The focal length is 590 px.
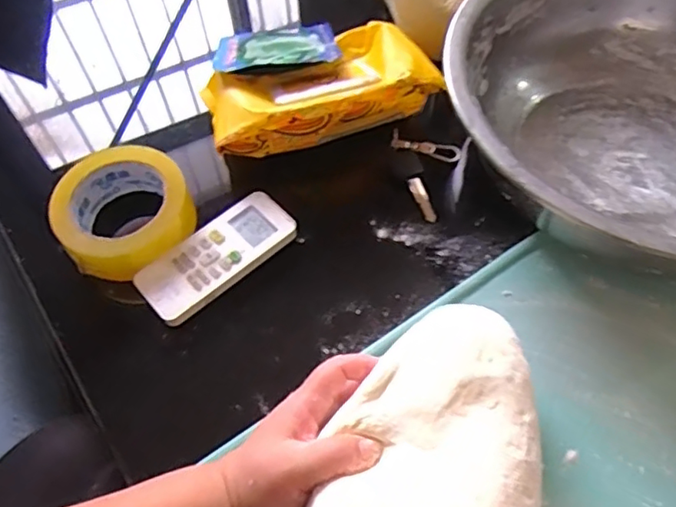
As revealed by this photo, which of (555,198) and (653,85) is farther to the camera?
(653,85)

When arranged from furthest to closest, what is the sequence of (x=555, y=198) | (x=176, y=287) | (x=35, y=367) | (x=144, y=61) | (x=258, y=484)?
(x=144, y=61) → (x=35, y=367) → (x=176, y=287) → (x=555, y=198) → (x=258, y=484)

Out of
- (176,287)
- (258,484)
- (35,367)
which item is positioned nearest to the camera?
(258,484)

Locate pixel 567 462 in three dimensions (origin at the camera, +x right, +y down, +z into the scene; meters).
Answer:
(0.156, 0.142, 0.403)

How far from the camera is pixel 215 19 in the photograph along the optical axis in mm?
2462

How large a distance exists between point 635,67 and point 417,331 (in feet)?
1.34

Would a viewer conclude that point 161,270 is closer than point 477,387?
No

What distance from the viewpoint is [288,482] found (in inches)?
12.98

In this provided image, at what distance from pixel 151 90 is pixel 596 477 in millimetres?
2640

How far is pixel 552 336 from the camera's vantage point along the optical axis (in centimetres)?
45.1

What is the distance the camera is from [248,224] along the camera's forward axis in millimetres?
496

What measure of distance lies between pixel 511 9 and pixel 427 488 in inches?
17.02

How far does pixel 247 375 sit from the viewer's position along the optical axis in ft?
1.47

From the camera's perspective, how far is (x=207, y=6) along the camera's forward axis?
2401 mm

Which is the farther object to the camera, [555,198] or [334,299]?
[334,299]

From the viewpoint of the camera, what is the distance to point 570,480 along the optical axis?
0.40 meters

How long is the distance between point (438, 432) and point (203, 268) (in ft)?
0.77

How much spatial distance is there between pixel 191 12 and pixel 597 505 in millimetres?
2414

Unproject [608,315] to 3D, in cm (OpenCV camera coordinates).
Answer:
(21.1, 4.8, 46.2)

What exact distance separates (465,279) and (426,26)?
27.6cm

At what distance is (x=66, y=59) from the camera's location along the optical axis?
2.51 meters

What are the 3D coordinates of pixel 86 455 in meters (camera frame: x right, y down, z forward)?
(-0.183, 0.147, 0.430)

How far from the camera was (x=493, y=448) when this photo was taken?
0.32 meters
